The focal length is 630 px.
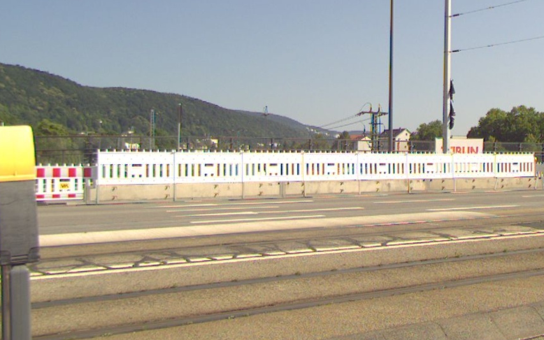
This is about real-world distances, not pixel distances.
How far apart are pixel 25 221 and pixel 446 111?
20293mm

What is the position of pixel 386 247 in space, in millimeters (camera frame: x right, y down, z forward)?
(1405, 907, 7596)

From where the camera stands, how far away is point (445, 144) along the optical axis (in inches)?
1104

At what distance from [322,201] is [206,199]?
3301 millimetres

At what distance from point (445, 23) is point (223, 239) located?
73.1 feet

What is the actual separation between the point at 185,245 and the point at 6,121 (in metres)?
6.91

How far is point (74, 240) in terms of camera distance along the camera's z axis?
8589 millimetres

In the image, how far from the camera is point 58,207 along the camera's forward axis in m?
15.8

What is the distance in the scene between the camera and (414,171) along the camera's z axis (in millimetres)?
23144

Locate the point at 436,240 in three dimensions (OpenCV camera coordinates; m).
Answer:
(2.15, 0.90, 8.03)

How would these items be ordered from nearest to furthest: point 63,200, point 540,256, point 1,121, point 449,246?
point 1,121, point 540,256, point 449,246, point 63,200

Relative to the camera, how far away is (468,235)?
842 centimetres

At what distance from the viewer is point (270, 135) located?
97.2 ft

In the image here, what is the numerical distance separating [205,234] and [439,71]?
21301 mm

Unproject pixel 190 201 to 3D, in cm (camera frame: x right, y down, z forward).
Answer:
(-217, 80, 1733)

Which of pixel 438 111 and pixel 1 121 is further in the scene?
pixel 438 111

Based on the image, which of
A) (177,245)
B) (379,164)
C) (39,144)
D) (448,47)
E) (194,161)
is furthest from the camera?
(448,47)

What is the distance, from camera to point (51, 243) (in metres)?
8.35

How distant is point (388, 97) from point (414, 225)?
699 inches

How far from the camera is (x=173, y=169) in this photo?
63.7 feet

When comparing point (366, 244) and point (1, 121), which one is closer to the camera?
point (1, 121)

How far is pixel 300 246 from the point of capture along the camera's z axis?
7747mm

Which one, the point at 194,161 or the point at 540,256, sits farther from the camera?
the point at 194,161
